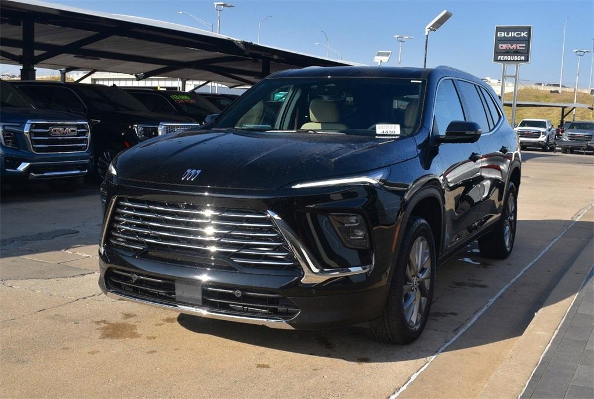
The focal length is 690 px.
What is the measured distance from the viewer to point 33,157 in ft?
34.0

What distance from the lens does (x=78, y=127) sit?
448 inches

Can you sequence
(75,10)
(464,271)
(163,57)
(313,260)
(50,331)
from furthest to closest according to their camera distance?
(163,57)
(75,10)
(464,271)
(50,331)
(313,260)

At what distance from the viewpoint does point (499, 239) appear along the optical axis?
734 centimetres

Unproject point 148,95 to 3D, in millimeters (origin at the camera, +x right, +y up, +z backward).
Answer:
(-3566, 2491, -16609)

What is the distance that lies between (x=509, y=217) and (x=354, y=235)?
4275mm

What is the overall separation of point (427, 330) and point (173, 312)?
186 cm

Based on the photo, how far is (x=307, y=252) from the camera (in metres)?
3.80

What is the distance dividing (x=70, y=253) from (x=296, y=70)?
297cm

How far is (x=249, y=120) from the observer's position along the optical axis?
5551 millimetres

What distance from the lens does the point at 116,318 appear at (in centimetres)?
495

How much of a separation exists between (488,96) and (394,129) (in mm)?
2697

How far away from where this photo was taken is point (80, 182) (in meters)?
12.0

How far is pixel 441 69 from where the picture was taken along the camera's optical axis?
5.73m

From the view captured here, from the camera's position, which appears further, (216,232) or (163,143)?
(163,143)

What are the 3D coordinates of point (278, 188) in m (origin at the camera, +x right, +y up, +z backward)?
(-0.11, 0.06, -3.86)

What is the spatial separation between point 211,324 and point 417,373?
4.96 ft

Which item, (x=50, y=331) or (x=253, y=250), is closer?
(x=253, y=250)

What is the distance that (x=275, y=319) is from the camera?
3.89 meters

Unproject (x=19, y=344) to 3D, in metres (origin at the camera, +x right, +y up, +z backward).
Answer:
(-1.75, -0.91, -4.36)

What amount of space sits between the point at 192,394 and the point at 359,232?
4.19 feet

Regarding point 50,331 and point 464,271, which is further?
point 464,271

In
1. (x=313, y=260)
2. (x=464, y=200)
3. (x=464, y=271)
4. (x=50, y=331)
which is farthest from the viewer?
(x=464, y=271)
